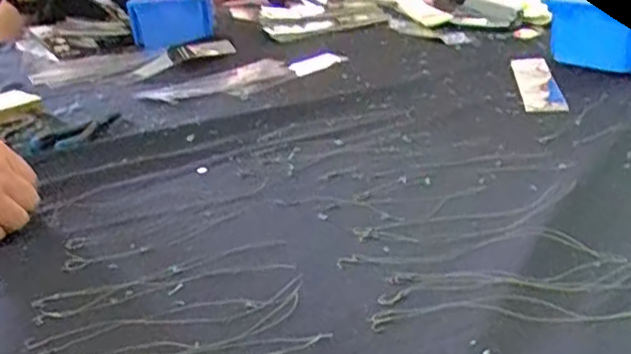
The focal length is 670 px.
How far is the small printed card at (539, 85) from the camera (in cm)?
74.4
